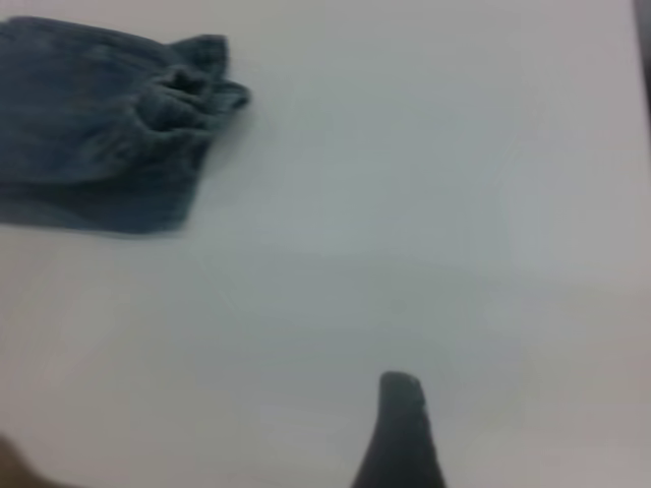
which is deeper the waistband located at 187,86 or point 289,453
The waistband located at 187,86

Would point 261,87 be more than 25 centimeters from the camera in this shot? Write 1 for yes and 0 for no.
1

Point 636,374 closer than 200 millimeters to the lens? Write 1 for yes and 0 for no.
0

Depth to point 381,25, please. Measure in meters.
0.642 meters

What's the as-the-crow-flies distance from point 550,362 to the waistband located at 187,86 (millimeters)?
349 millimeters

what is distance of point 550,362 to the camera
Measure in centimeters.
43.6 centimeters

